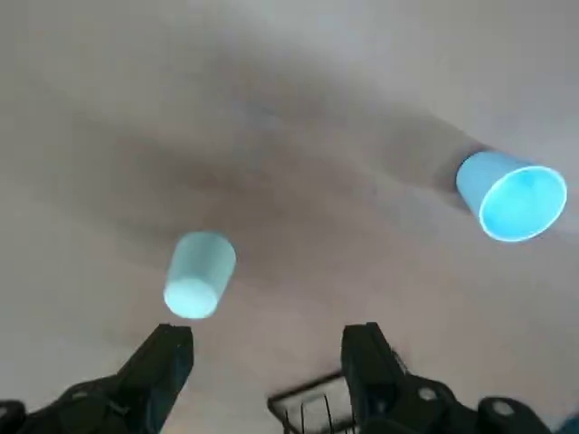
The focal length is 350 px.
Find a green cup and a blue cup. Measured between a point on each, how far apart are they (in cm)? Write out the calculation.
Green cup: at (199, 275), depth ≈ 36.7 cm
Blue cup: at (511, 194), depth ≈ 37.9 cm
Offset across the image ≈ 34.7 cm
Depth offset = 37.9 − 36.7 = 1.2 cm
Distance = √(offset across the image² + depth offset²) = √(34.7² + 1.2²) = 34.7 cm
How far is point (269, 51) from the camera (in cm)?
33.3
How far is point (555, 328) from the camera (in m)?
0.50
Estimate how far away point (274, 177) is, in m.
0.39
